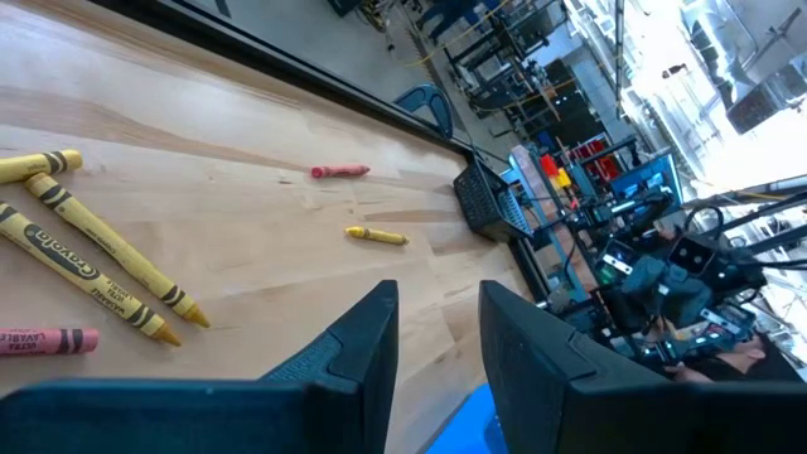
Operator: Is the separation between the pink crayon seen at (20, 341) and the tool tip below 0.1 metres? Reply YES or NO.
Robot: NO.
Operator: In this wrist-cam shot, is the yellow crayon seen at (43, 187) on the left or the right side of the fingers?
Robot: Left.
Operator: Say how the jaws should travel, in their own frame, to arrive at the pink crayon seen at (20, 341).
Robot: 0.140 metres to the left / 0.026 metres down / 0.018 metres forward.
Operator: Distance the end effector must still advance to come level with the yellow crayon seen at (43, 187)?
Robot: 0.063 metres.
